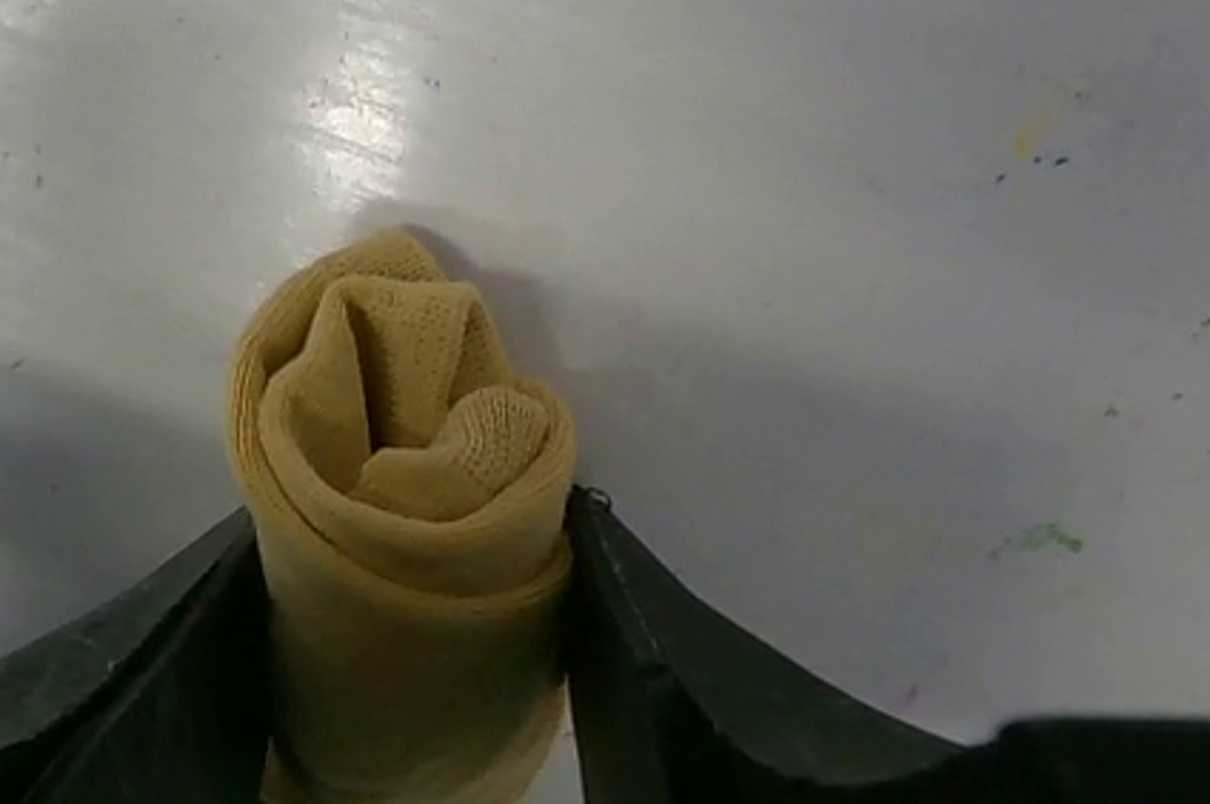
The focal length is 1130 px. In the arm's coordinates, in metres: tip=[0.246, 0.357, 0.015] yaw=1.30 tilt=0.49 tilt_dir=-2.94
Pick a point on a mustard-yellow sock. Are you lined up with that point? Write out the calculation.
Mustard-yellow sock: pixel (403, 466)
Going straight down, the gripper lands at: (422, 526)
Error right in the picture ≈ 0.004 m
Error up in the picture ≈ 0.022 m
Picture right, in the arm's axes = (cos(yaw), sin(yaw)) = (cos(1.30), sin(1.30)) = (0.267, 0.964)
Picture up, in the arm's axes = (-sin(yaw), cos(yaw)) = (-0.964, 0.267)
Move = error right * picture right + error up * picture up = 0.004 * (0.267, 0.964) + 0.022 * (-0.964, 0.267) = (-0.020, 0.010) m
Goal = tip + move = (0.246, 0.357) + (-0.020, 0.010) = (0.226, 0.367) m
Length of the move = sqrt((-0.020)^2 + 0.010^2) = 0.022 m
Lined up (within 0.02 m)? 0.022 >= 0.02, so no
